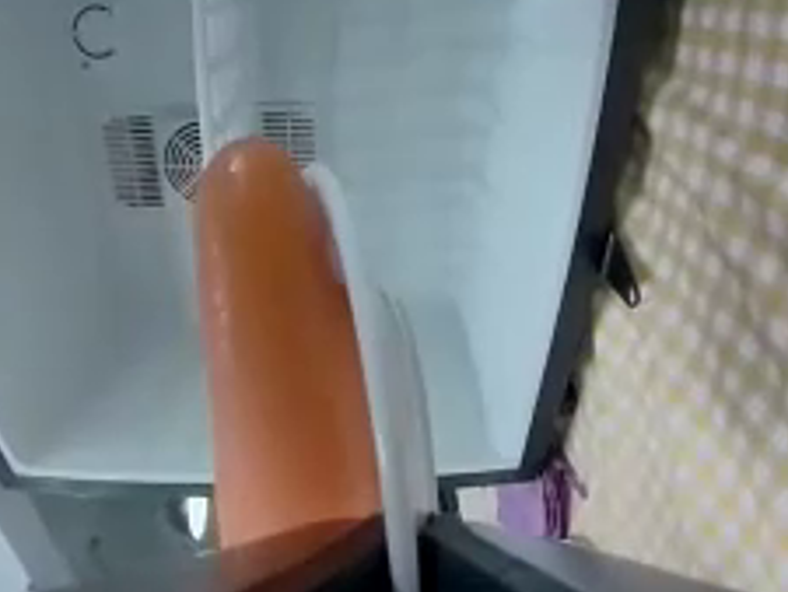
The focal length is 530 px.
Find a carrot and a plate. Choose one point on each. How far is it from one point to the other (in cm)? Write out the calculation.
Carrot: at (278, 355), depth ≈ 11.0 cm
Plate: at (390, 408), depth ≈ 10.7 cm
Gap across the image ≈ 2.6 cm
Depth gap = 11.0 - 10.7 = 0.3 cm
Straight-line distance = sqrt(gap across the image^2 + depth gap^2) = sqrt(2.6^2 + 0.3^2) = 2.6 cm
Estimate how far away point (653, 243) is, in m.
0.283
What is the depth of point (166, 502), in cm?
39.6
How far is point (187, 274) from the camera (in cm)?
47.1
